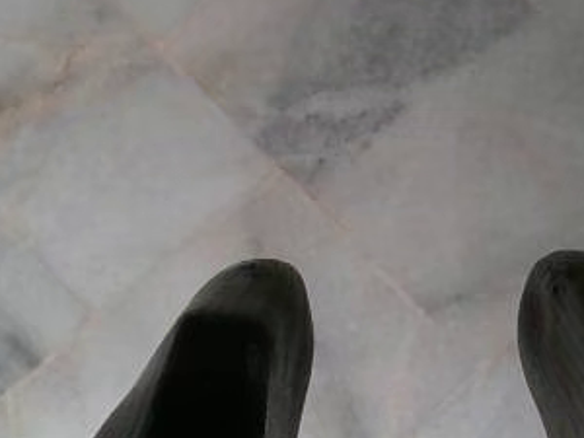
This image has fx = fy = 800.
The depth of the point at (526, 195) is 65.1 centimetres.
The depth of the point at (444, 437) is 66.3 centimetres.
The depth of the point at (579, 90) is 64.0 centimetres.
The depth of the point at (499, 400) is 65.0 centimetres.
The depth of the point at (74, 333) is 79.5 centimetres.
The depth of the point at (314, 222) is 71.4 centimetres.
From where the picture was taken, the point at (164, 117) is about 77.2 centimetres away.
